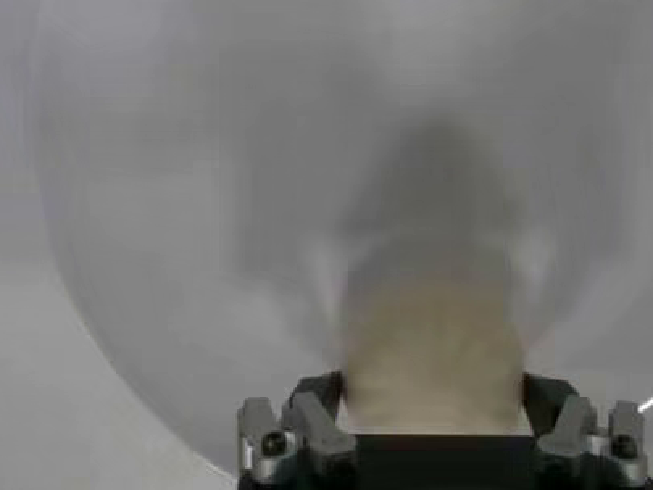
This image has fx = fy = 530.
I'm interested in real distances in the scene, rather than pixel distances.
[request] The spot at x=99, y=234 and the spot at x=0, y=158: distance? A rough figure will do.
[reply] 6 centimetres.
[request] How much distance lies between the spot at x=594, y=107 and the spot at x=224, y=427, point to point?
A. 43 centimetres
B. 22 centimetres
[reply] B
[request] Give me the depth of the spot at x=4, y=255.
A. 49 centimetres
B. 97 centimetres
C. 25 centimetres
[reply] C
